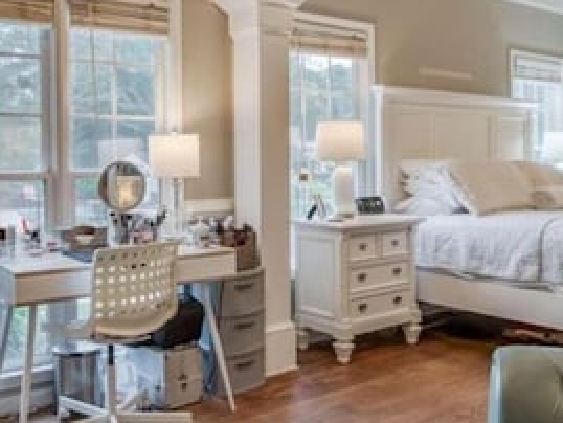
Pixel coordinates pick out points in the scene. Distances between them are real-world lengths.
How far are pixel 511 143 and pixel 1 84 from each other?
14.1 feet

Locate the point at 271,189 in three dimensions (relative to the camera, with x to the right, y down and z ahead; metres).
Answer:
(-0.07, -0.13, 3.52)

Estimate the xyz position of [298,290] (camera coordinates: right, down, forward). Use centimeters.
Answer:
(9, 48, 396)

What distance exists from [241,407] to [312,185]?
1694 millimetres

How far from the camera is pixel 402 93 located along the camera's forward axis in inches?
184

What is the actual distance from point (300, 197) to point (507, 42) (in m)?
2.67

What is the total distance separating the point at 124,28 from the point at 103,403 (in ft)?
6.06

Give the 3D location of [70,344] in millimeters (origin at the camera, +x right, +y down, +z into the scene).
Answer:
(-1030, 640, 3018)

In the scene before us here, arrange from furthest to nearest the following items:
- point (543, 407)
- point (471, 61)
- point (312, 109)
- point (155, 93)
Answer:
point (471, 61) > point (312, 109) > point (155, 93) > point (543, 407)

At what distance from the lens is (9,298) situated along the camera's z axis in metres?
2.41

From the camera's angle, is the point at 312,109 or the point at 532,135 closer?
the point at 312,109

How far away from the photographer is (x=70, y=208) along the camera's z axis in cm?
307

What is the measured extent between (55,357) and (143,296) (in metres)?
0.70

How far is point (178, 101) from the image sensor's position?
3.41 m

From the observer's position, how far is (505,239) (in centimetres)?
391

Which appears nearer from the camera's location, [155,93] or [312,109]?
[155,93]

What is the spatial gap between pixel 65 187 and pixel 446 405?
6.93 ft

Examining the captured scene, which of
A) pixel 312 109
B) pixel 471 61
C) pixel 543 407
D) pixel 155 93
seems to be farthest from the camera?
pixel 471 61

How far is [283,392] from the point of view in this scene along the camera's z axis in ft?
10.8

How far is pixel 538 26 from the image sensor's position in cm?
596

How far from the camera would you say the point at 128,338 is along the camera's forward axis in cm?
252

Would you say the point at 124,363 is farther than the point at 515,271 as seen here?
No

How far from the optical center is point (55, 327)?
10.1 feet
